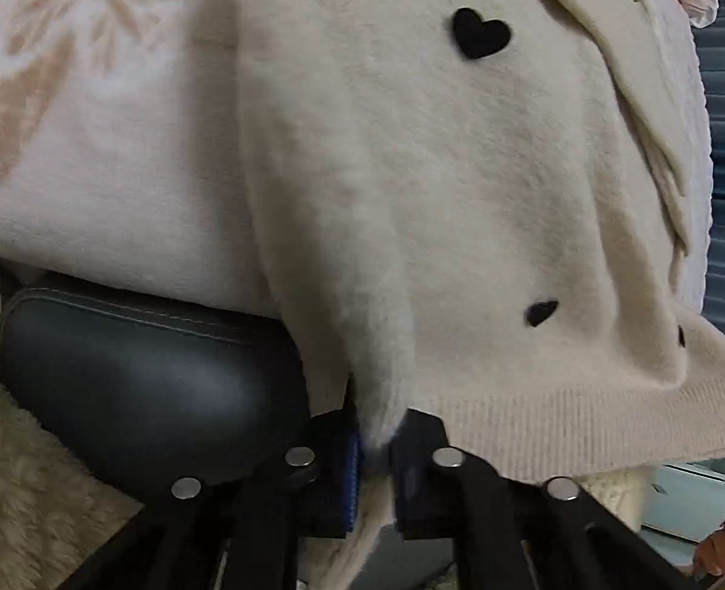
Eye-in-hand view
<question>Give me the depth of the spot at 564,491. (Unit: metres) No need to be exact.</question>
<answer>About 0.06 metres from the camera.</answer>
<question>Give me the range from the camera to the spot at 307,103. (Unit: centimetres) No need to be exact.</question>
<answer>I'd estimate 9 centimetres.</answer>
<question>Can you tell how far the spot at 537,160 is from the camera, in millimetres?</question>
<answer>The camera is 131 millimetres from the spot at 537,160.</answer>
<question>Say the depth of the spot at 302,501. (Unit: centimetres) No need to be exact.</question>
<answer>It's roughly 7 centimetres from the lens.</answer>
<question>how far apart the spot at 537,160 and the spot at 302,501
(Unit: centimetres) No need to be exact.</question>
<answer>My estimate is 14 centimetres.</answer>
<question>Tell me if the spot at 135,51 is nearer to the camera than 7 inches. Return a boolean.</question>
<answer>True</answer>
